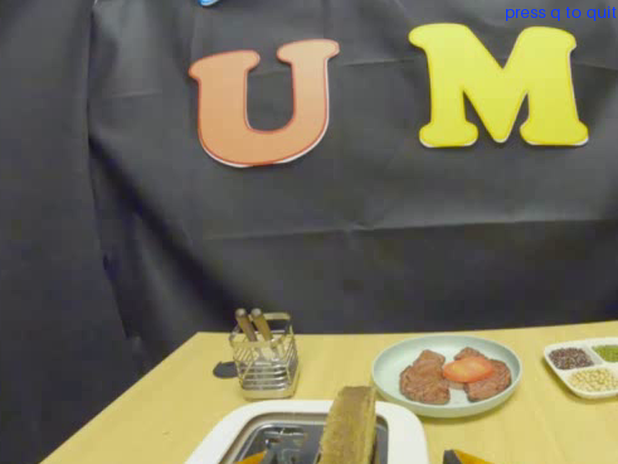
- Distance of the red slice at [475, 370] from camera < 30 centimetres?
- No.
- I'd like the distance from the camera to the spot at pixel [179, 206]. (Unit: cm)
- 85.4 centimetres.
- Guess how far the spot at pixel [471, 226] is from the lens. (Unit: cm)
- 76.1 centimetres.
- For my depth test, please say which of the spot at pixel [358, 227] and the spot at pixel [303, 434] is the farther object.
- The spot at pixel [358, 227].
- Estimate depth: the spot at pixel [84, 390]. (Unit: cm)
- 73.1 centimetres.
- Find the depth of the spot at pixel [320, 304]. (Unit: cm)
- 82.6 centimetres.
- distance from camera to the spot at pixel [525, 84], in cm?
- 72.0 centimetres.
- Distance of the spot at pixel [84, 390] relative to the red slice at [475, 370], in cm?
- 79.6 centimetres.
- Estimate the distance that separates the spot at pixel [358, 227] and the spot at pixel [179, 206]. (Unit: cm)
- 38.8 centimetres.
